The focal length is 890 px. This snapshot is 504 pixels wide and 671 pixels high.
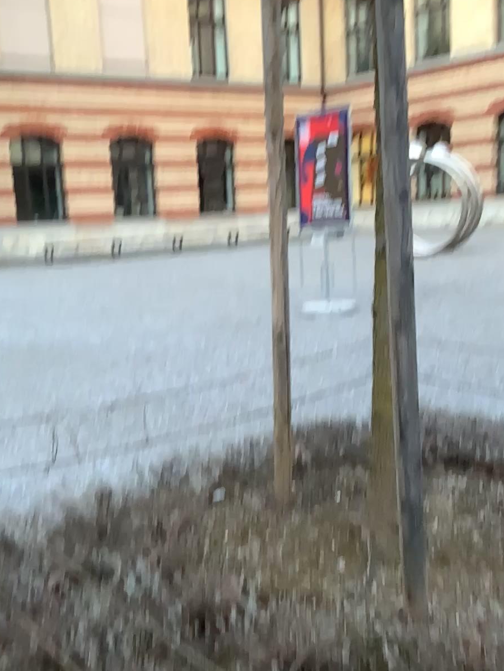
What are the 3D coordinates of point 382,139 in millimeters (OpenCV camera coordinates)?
(430, -646, 2989)

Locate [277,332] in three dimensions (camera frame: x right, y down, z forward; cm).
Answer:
(11, -1, 369)

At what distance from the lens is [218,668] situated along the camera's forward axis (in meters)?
2.50

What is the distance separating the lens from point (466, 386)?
194 inches

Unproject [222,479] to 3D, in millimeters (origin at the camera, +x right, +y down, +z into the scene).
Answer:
(-122, 605, 3722)

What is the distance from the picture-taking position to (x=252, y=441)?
162 inches

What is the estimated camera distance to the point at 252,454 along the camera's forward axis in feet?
13.0

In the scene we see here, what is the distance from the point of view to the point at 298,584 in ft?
9.38

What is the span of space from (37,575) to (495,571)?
1.53 metres

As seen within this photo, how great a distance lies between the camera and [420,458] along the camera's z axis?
12.5 feet

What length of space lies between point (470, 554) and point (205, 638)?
1.00 m

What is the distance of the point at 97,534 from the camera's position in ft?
10.1

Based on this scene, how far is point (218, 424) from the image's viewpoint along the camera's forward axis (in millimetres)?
4360

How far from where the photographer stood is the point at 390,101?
116 inches
